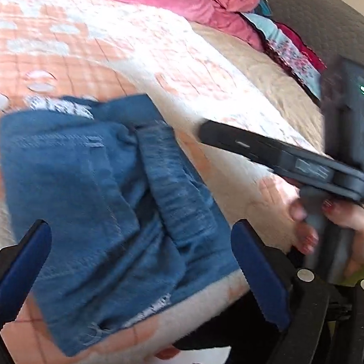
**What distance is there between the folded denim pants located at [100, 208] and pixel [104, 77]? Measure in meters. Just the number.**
0.246

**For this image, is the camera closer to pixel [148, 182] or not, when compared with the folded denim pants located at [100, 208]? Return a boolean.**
false

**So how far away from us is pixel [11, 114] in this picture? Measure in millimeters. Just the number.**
162

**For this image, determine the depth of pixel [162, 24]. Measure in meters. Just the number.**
0.608

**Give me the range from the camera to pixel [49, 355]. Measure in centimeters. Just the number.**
12.7

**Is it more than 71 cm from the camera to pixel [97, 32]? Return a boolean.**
false

